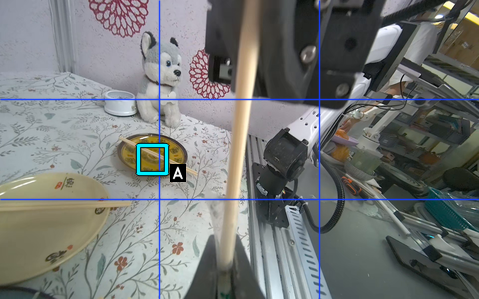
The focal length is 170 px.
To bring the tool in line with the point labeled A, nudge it left.
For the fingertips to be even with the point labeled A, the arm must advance 282 millimetres.
